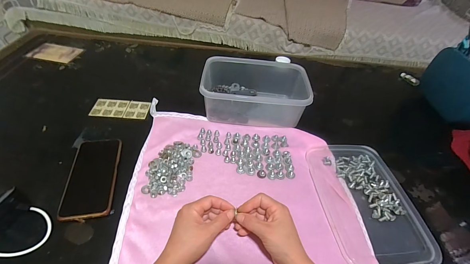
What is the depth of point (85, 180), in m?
0.43
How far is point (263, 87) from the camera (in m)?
0.56
